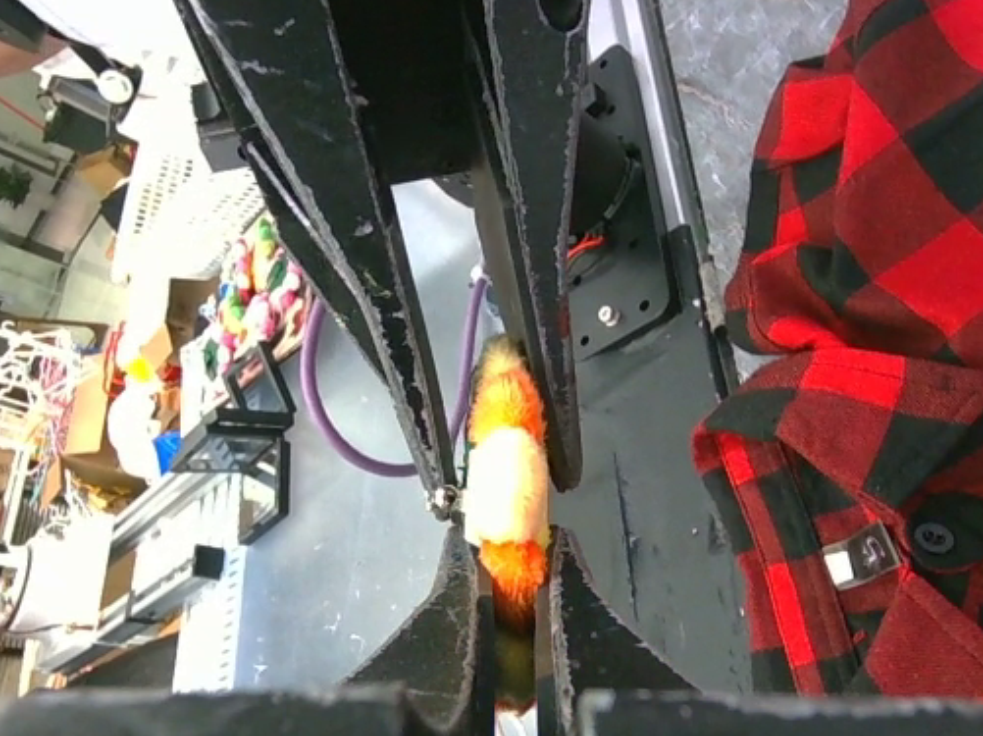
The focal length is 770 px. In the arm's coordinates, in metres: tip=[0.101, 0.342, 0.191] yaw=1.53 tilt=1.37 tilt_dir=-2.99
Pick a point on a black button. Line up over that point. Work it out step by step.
Black button: at (932, 536)
Going straight down, the gripper lands at: (524, 546)
Offset right in the picture ≈ 0.030 m
Offset up in the picture ≈ 0.030 m
Picture right, in the arm's axes = (cos(yaw), sin(yaw)) = (cos(1.53), sin(1.53)) = (0.041, 0.999)
Picture up, in the arm's axes = (-sin(yaw), cos(yaw)) = (-0.999, 0.041)
Move = offset right * picture right + offset up * picture up = 0.030 * (0.041, 0.999) + 0.030 * (-0.999, 0.041) = (-0.029, 0.031) m
New position = tip + move = (0.101, 0.342) + (-0.029, 0.031) = (0.072, 0.373) m
Distance to move = sqrt((-0.029)^2 + 0.031^2) = 0.042 m
Already lined up (within 0.02 m)? 0.042 >= 0.02, so no
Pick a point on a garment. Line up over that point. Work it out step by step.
Garment: at (950, 275)
Going straight down, the gripper lands at: (524, 546)
Offset right in the picture ≈ 0.055 m
Offset up in the picture ≈ 0.119 m
Picture right, in the arm's axes = (cos(yaw), sin(yaw)) = (cos(1.53), sin(1.53)) = (0.041, 0.999)
Picture up, in the arm's axes = (-sin(yaw), cos(yaw)) = (-0.999, 0.041)
Move = offset right * picture right + offset up * picture up = 0.055 * (0.041, 0.999) + 0.119 * (-0.999, 0.041) = (-0.117, 0.060) m
New position = tip + move = (0.101, 0.342) + (-0.117, 0.060) = (-0.016, 0.402) m
Distance to move = sqrt((-0.117)^2 + 0.060^2) = 0.131 m
Already lined up (within 0.02 m)? 0.131 >= 0.02, so no
